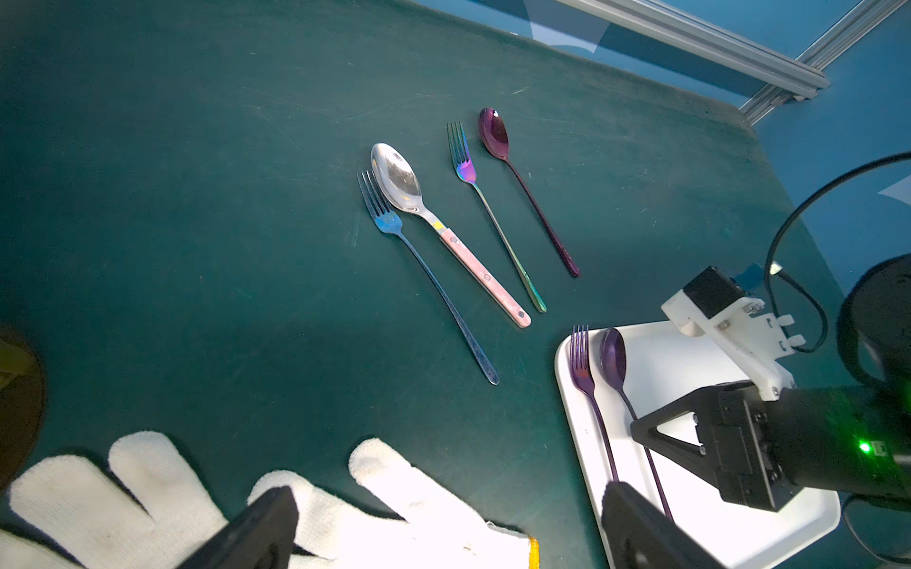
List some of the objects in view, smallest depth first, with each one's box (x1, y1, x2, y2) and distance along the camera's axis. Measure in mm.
1. white glove: [0, 431, 227, 569], 186 mm
2. white glove: [248, 439, 539, 569], 215 mm
3. blue fork: [357, 171, 499, 385], 290 mm
4. silver spoon: [371, 143, 531, 328], 290 mm
5. purple fork: [568, 325, 619, 481], 291 mm
6. purple spoon: [600, 328, 673, 521], 297 mm
7. rainbow metal fork: [447, 122, 547, 313], 341 mm
8. purple spoon: [479, 108, 580, 277], 361 mm

